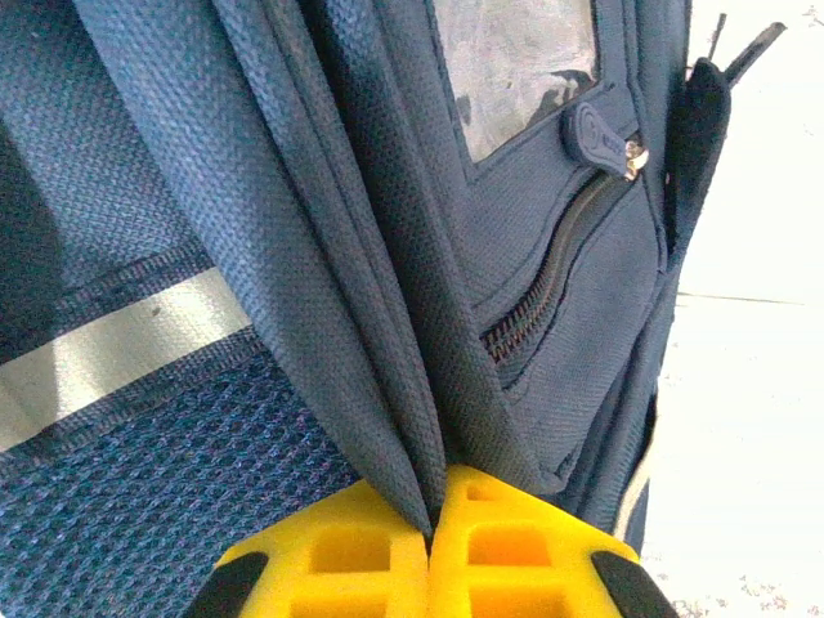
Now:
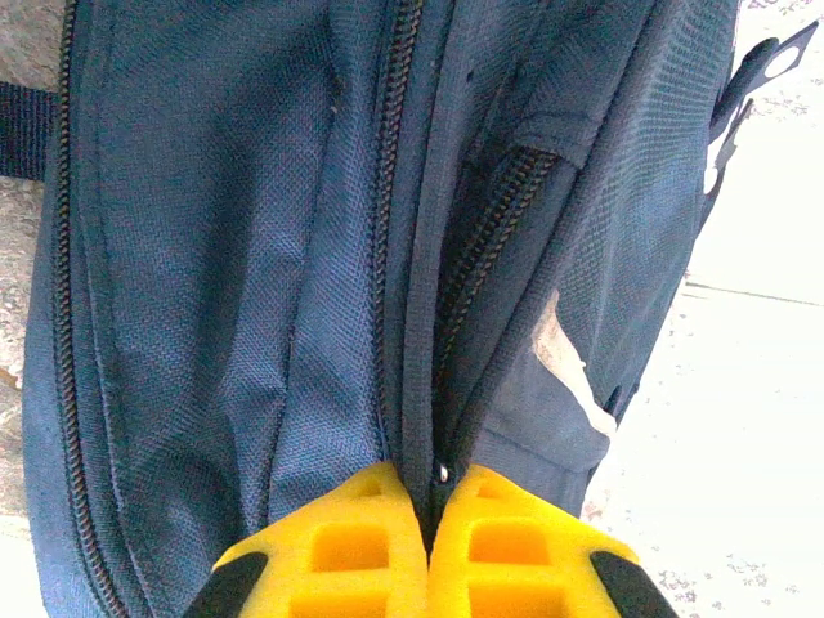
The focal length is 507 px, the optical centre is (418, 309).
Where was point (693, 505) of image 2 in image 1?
[696, 523]
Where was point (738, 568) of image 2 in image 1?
[753, 591]
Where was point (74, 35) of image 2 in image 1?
out of view
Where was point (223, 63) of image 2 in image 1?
out of view
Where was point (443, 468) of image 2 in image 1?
moved
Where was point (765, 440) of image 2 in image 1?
[764, 448]
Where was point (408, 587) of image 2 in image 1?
on the gripper
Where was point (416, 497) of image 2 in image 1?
on the gripper
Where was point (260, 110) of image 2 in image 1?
out of view
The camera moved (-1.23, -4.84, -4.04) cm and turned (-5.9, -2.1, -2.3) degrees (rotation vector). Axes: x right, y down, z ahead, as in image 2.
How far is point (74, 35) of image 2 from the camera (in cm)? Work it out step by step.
Match in image 1: out of view, so can't triangulate
Depth by eye ≈ 10.6 cm
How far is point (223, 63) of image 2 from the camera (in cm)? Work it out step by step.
Match in image 1: out of view, so can't triangulate
Depth by eye ≈ 10.9 cm
